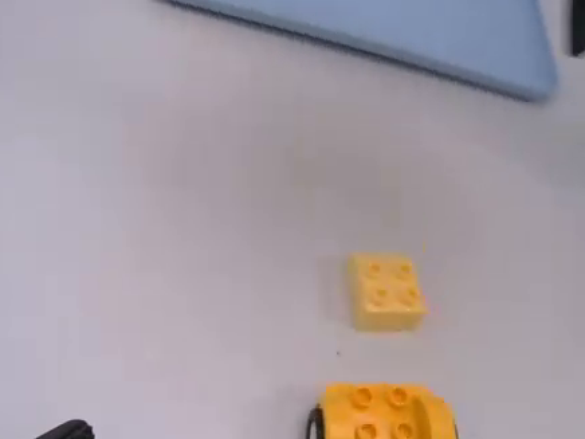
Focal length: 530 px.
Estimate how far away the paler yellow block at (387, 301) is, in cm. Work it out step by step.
Physical size ≈ 4.1 cm
Endpoints: (387, 255), (387, 330)
Size in the image = 330 - 255 = 75 px
Distance from the camera = focal length · physical size / size in the image = 530 · 4.1 / 75 = 29.0 cm
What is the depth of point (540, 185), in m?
0.39
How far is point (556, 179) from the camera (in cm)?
40.4
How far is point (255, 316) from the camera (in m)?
0.27
